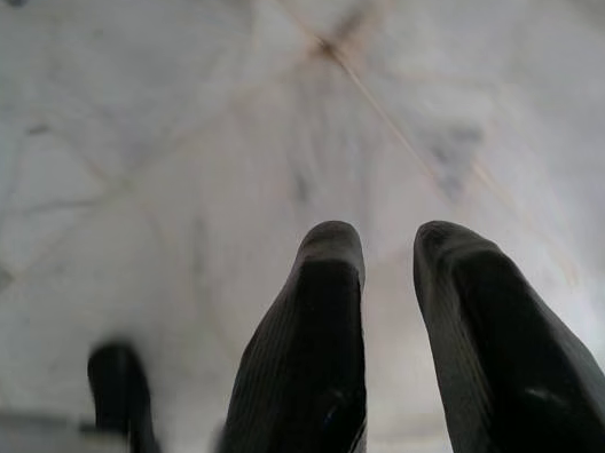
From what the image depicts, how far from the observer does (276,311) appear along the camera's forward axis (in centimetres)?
6.9

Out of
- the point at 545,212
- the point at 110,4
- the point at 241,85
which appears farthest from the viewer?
the point at 110,4

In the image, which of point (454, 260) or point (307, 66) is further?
point (307, 66)

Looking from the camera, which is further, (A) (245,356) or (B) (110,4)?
(B) (110,4)

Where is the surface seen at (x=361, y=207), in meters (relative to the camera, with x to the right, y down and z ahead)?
(0.085, -0.027, 0.652)

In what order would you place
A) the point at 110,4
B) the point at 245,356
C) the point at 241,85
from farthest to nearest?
the point at 110,4, the point at 241,85, the point at 245,356

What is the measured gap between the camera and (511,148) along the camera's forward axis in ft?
2.101

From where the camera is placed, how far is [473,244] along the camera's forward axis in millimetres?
77

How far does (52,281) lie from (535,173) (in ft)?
2.348

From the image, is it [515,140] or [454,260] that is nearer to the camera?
[454,260]

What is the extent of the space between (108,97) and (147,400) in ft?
1.684

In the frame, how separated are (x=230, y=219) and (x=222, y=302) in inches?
4.69

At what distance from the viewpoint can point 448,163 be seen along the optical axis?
25.41 inches

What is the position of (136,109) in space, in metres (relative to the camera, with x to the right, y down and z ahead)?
(-0.278, -0.198, 0.782)

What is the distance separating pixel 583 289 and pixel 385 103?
0.377 meters

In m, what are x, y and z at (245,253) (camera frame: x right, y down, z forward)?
(-0.080, 0.038, 0.666)

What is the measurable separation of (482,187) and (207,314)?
0.428 meters

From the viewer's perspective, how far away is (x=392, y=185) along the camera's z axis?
65.0cm

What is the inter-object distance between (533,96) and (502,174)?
131 millimetres

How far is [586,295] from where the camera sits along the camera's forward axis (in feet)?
2.007

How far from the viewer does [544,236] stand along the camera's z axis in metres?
0.624

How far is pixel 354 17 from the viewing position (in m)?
0.688

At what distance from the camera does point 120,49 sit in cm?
81.7
